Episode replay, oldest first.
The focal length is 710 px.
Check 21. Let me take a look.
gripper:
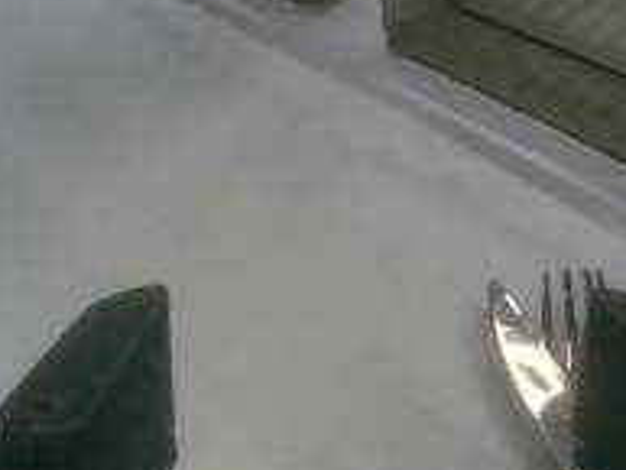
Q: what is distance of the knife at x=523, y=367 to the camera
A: 0.18 m
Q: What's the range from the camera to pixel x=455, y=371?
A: 0.19 m
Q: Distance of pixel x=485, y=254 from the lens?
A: 0.21 m
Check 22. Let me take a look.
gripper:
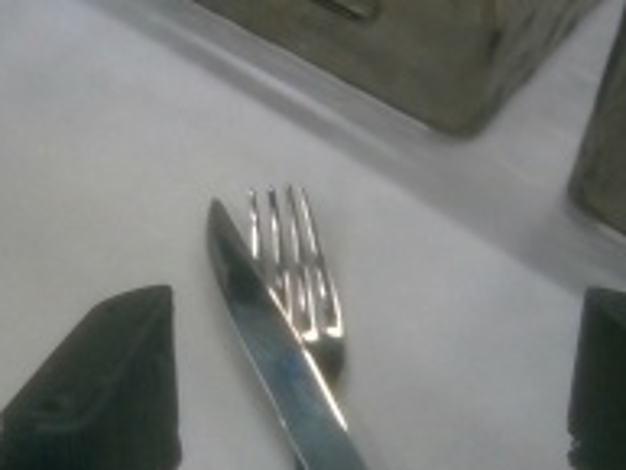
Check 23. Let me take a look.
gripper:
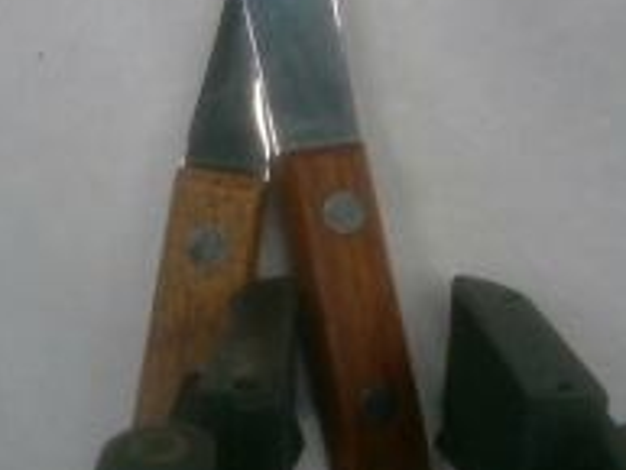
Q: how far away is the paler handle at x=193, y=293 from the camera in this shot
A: 0.10 m
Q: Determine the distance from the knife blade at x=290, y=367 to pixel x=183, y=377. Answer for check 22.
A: 0.03 m
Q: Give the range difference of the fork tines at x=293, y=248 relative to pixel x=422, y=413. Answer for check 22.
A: 0.03 m
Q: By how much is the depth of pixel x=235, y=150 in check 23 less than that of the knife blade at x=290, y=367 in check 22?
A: 0.08 m
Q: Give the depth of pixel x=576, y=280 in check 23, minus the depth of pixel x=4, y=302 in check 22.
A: -0.10 m
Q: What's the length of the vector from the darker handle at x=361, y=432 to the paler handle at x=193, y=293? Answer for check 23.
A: 0.03 m
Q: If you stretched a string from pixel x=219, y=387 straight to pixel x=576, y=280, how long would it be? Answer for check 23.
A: 0.07 m
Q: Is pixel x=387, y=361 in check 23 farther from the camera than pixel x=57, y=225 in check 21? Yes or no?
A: No
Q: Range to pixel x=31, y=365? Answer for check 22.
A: 0.20 m
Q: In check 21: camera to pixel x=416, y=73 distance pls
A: 0.27 m
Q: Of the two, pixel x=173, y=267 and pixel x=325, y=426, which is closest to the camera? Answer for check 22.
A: Pixel x=325, y=426
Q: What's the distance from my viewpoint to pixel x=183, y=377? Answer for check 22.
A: 0.19 m
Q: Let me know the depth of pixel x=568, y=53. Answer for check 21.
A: 0.21 m
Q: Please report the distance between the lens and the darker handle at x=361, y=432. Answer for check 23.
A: 0.10 m
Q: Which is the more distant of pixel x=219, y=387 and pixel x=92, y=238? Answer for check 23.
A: Pixel x=92, y=238
